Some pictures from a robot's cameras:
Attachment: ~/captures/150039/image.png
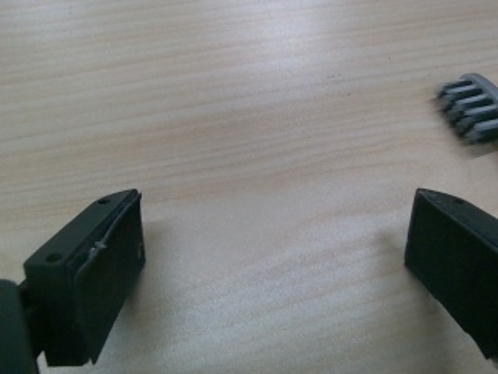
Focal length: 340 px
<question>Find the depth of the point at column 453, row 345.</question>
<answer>9.3 cm</answer>
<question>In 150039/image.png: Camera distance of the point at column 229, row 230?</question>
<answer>10.8 cm</answer>
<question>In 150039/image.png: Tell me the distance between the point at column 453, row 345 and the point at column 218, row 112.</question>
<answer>10.6 cm</answer>
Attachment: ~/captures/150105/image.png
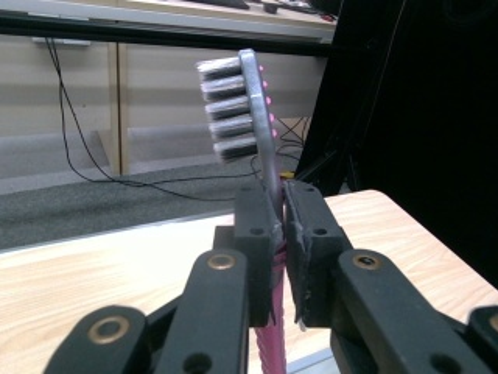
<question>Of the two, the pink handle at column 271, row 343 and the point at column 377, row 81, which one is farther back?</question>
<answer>the point at column 377, row 81</answer>
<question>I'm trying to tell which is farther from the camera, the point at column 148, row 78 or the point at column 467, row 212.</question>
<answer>the point at column 148, row 78</answer>
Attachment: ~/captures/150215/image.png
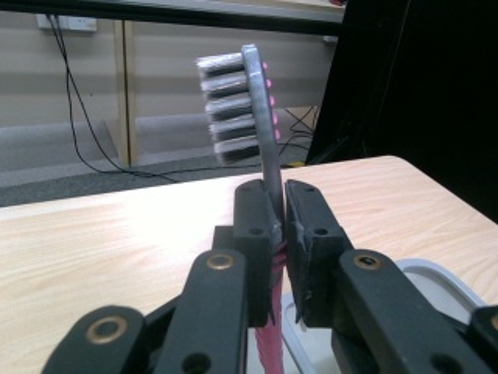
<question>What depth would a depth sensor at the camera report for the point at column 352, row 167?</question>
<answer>52.4 cm</answer>
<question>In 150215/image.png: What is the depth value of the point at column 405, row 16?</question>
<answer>117.9 cm</answer>
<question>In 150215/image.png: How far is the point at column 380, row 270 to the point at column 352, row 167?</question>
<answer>47.7 cm</answer>
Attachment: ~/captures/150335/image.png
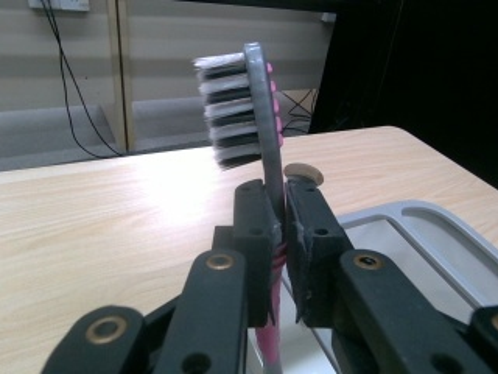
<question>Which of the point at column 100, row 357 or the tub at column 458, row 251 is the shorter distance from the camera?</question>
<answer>the point at column 100, row 357</answer>
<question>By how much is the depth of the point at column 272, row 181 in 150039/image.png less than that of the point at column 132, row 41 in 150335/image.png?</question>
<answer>115.9 cm</answer>
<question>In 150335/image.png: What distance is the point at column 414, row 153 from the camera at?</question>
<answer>50.1 cm</answer>
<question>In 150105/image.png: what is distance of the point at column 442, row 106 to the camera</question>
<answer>109.7 cm</answer>
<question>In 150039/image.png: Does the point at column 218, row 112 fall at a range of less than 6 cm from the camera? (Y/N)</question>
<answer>N</answer>
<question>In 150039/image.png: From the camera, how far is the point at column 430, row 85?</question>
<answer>13.9 cm</answer>
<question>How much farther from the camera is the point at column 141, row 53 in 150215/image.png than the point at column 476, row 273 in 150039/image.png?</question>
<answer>122.0 cm</answer>
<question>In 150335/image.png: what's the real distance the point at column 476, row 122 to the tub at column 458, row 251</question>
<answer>103.5 cm</answer>
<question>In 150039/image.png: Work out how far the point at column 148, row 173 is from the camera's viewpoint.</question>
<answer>11.7 cm</answer>
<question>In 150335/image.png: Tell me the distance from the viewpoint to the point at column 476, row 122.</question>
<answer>101.9 cm</answer>
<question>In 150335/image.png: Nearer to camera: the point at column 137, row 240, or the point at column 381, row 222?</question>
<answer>the point at column 381, row 222</answer>
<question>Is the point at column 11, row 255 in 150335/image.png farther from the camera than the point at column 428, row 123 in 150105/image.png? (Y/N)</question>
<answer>N</answer>
